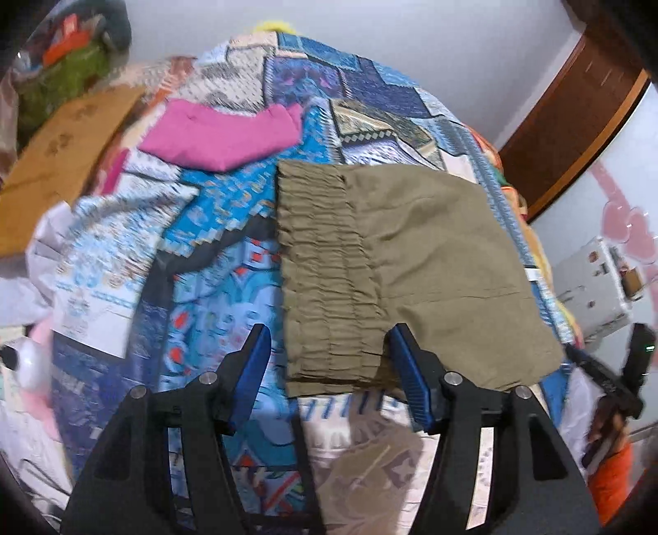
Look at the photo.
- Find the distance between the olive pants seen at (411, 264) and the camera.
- ~6.6 in
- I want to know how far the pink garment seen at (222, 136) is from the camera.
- ~12.8 in
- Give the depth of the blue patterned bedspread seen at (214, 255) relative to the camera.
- ~8.3 in
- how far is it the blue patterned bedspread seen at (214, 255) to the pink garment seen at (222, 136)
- ~9.0 in
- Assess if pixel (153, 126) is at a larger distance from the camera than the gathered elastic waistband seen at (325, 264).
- Yes
